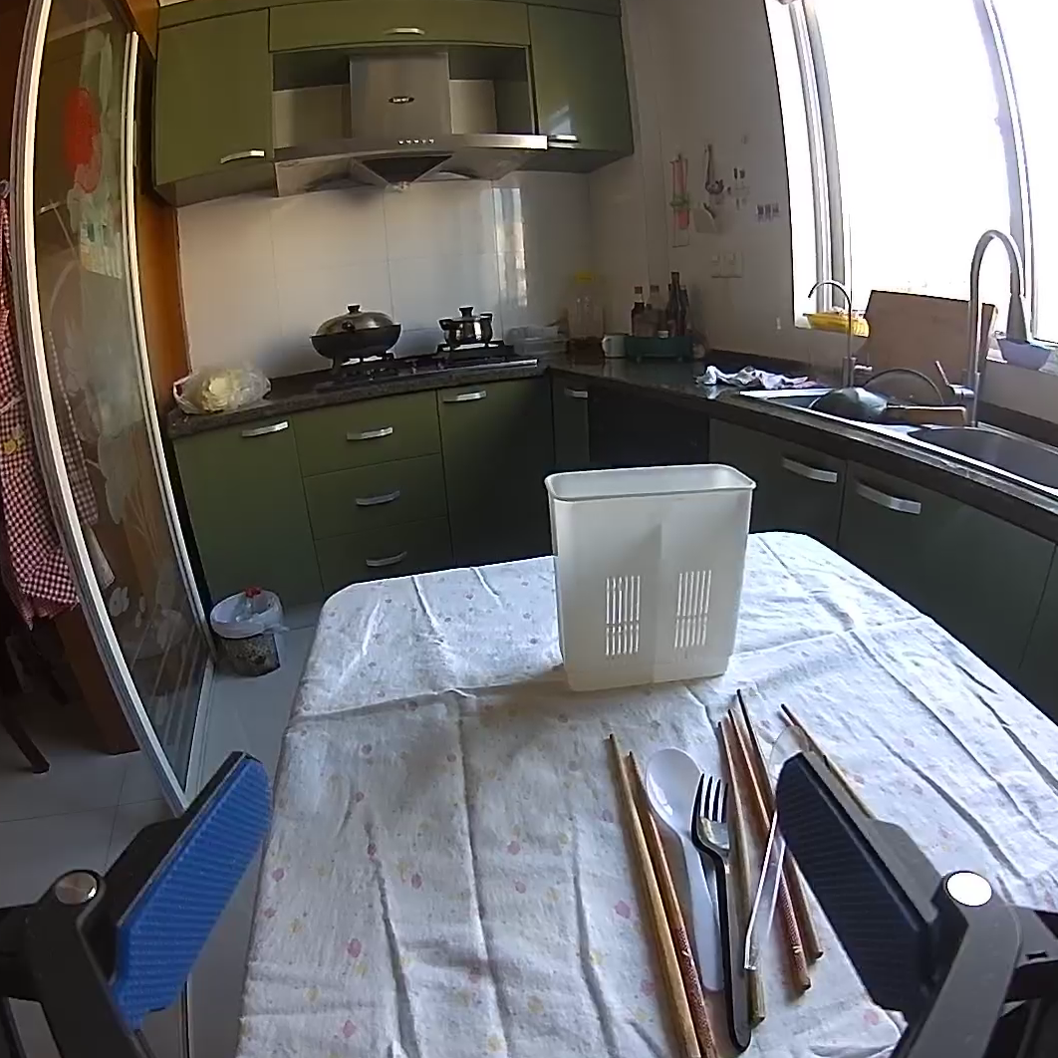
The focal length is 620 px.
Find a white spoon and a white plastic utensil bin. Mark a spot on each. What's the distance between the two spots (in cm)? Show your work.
White spoon: at (673, 771), depth ~ 37.3 cm
White plastic utensil bin: at (652, 546), depth ~ 41.2 cm
Offset in the image plane ~ 14.6 cm
Depth offset = 41.2 - 37.3 = 3.9 cm
Straight-line distance = sqrt(offset in the image plane**2 + depth offset**2) = sqrt(14.6**2 + 3.9**2) = 15.1 cm
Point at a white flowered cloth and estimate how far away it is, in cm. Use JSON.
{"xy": [452, 1018], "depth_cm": 23.3}
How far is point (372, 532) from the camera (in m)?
2.019
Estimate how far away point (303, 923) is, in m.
0.283
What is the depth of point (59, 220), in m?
0.815
